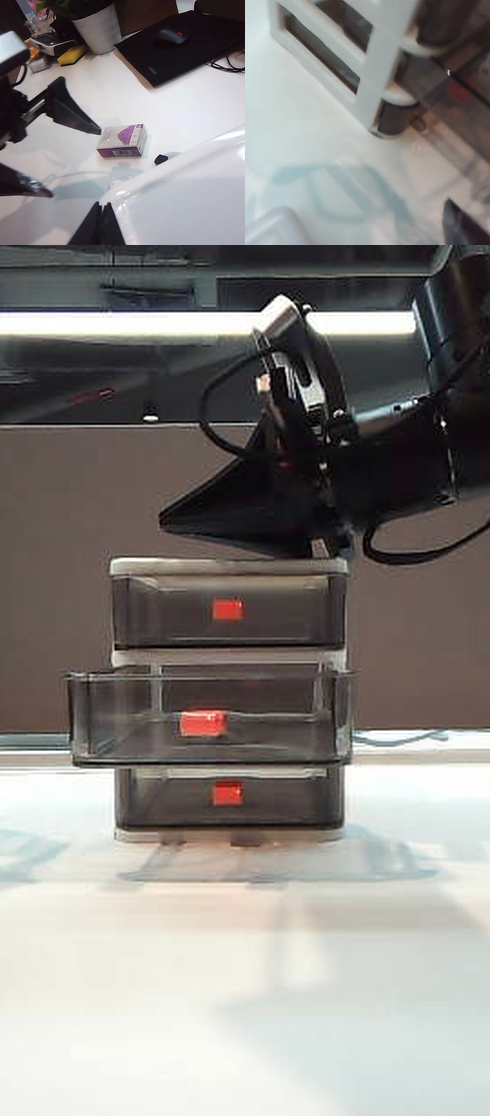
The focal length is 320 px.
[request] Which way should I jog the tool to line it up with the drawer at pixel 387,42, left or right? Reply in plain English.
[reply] Right, I think.
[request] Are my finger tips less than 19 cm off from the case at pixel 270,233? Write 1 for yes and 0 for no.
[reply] 1
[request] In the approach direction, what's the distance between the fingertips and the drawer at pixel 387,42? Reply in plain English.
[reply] Around 11.2 cm forward.
